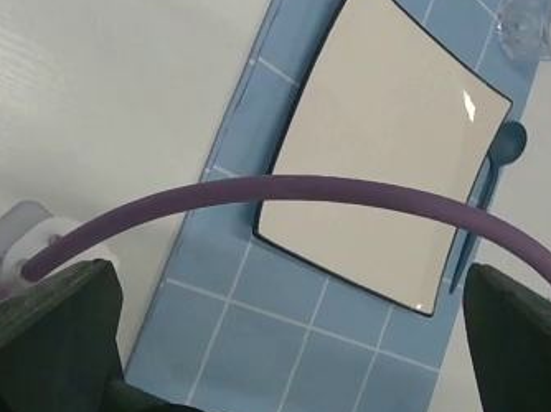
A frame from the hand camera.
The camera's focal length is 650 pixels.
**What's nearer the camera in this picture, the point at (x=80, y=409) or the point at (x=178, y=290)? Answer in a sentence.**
The point at (x=80, y=409) is nearer.

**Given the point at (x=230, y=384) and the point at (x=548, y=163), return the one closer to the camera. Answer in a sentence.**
The point at (x=230, y=384) is closer.

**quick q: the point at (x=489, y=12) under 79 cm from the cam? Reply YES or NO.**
YES

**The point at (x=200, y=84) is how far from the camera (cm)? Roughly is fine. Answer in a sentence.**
The camera is 43 cm from the point at (x=200, y=84).

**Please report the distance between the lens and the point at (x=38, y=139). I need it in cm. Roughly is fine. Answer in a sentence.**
It's 38 cm away.

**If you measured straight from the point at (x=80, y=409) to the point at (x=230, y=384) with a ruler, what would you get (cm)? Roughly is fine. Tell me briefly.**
Best guess: 36 cm.

